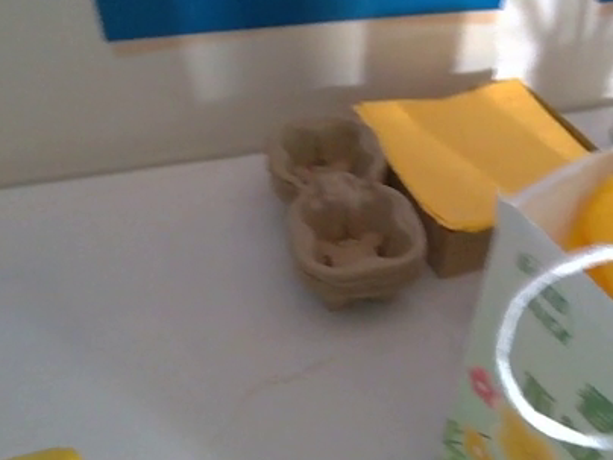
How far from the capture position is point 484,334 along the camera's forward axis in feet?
0.86

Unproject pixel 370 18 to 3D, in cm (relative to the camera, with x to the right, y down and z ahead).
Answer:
(6.9, -22.1, 63.1)

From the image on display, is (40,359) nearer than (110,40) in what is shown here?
Yes

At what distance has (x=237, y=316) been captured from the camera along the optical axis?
20.03 inches

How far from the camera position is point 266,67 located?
64.2 centimetres

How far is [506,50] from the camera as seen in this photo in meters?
0.69

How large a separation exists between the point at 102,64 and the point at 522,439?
20.39 inches

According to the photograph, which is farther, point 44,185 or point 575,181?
point 44,185

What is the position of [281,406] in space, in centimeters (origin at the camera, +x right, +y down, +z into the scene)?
(-1.8, 13.1, 44.5)

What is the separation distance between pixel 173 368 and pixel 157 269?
0.364ft

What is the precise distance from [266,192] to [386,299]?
0.612 ft

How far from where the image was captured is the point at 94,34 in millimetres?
583

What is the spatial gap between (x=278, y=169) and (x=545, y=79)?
399 millimetres

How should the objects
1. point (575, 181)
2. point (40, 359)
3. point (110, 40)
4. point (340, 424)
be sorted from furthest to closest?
point (110, 40), point (40, 359), point (340, 424), point (575, 181)

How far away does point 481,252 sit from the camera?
522 mm

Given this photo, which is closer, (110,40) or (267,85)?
(110,40)

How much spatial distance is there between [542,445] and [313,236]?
27.2 centimetres

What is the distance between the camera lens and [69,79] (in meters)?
0.61

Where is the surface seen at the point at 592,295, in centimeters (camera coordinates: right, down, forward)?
(9.3, 2.1, 18.4)

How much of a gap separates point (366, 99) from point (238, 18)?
6.79 inches

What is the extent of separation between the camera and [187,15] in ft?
1.94

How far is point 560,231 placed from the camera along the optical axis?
10.06 inches

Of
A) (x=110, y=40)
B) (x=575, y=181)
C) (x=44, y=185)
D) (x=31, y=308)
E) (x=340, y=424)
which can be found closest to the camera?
(x=575, y=181)
